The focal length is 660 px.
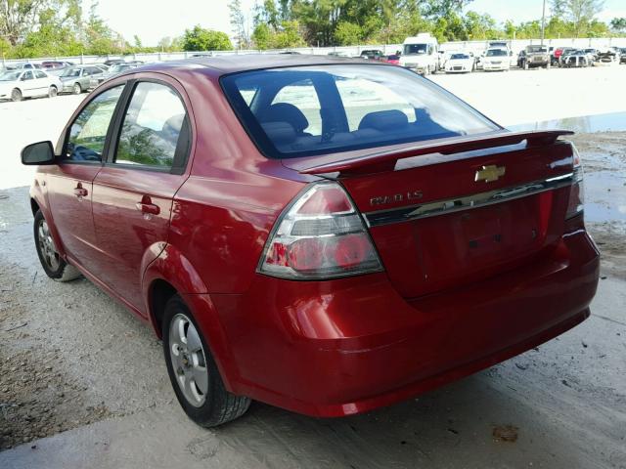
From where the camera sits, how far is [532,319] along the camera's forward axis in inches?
107

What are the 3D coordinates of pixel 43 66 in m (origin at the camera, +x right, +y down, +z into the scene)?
(-17.73, -11.04, 43.50)

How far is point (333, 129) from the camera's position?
125 inches

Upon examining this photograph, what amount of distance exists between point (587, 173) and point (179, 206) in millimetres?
6813

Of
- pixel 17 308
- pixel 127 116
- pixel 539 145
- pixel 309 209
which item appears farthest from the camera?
pixel 17 308

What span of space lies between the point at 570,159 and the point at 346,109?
1192 mm

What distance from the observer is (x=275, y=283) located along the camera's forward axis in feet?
7.75

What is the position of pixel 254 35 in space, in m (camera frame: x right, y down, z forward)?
(-6.77, -23.15, 76.88)

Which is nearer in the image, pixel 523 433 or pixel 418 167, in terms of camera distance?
pixel 418 167

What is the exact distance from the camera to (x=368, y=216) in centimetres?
233

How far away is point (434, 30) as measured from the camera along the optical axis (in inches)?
3063

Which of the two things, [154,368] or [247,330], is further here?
[154,368]

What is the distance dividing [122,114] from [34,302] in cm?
196

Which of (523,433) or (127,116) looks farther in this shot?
(127,116)

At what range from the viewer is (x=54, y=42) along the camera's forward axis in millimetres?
63719

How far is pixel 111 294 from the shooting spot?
402cm

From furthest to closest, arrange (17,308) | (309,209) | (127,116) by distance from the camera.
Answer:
(17,308) > (127,116) > (309,209)

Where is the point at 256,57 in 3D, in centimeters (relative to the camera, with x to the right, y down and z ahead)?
(-31, -98, 365)

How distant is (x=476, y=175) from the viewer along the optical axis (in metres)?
2.56

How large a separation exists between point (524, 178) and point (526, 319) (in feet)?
1.91

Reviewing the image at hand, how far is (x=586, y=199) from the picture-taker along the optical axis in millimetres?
6938

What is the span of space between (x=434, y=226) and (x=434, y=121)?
1.04 meters

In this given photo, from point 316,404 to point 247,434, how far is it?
2.57 feet
